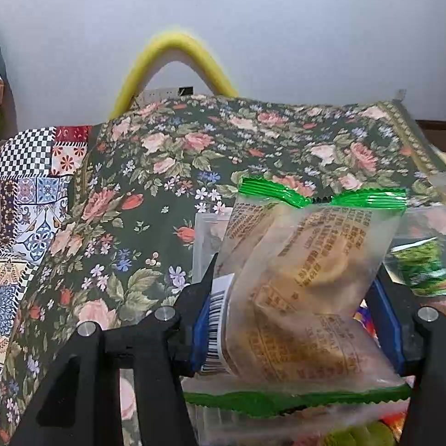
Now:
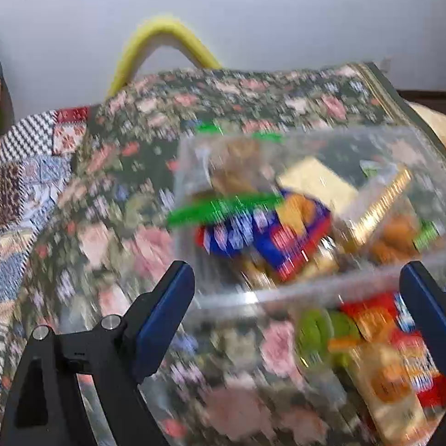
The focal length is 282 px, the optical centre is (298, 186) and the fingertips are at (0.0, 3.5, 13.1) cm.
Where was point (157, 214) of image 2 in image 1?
[166, 299]
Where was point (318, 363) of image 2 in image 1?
out of view
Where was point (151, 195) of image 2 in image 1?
[158, 272]
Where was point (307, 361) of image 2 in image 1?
out of view
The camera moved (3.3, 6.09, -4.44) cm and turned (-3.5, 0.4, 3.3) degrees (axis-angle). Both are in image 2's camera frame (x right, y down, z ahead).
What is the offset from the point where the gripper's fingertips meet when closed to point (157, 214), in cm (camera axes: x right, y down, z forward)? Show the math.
Same point in image 1: (166, 299)
Lens distortion: too large to triangulate
Estimated depth ≈ 26.4 cm
Right of the camera ≈ -14.5 cm
Down from the camera ≈ 2.9 cm
From the fingertips = (right, down, depth) - fingertips = (-14.5, 2.9, 26.4) - (0.0, 3.5, 13.1) = (-14.5, -0.6, 13.3) cm
Between the fingers? no
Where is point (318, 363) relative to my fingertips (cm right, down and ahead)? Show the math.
Same point in image 1: out of view, so can't triangulate
Estimated depth ≈ 16.8 cm
Right of the camera ≈ 1.4 cm
Down from the camera ≈ 12.3 cm
From the fingertips = (right, down, depth) - fingertips = (1.4, 12.3, 16.8) - (0.0, 3.5, 13.1) = (1.4, 8.8, 3.7) cm
Between the fingers? no
